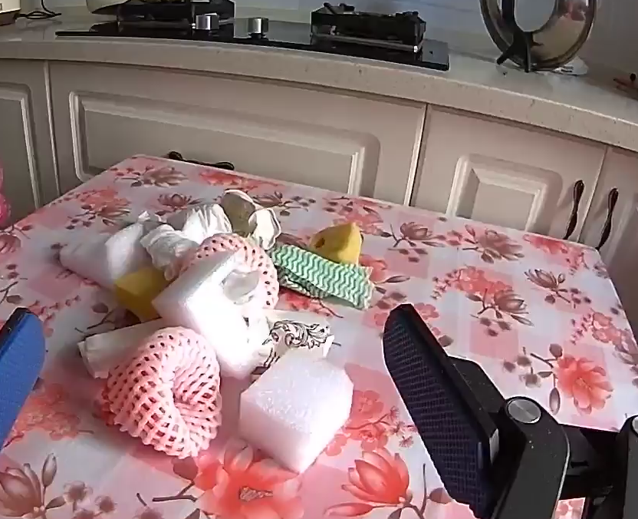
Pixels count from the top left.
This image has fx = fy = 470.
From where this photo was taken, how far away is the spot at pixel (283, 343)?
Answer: Close to 37.9 cm.
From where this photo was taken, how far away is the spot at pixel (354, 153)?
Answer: Close to 72.0 cm.
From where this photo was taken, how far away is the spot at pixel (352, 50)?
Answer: Close to 72.5 cm.
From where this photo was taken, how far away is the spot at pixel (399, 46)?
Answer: Close to 79.3 cm.
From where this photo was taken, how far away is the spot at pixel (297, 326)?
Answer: Close to 37.8 cm.
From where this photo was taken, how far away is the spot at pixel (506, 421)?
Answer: Close to 8.2 cm.
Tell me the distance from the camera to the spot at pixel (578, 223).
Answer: 66.9 cm, roughly.
